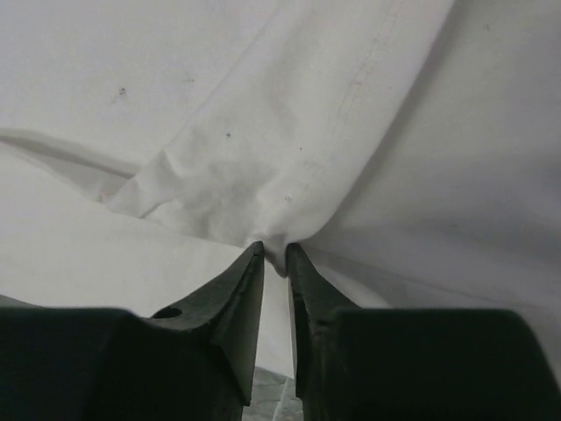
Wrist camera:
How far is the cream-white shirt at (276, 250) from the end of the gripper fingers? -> 5 millimeters.
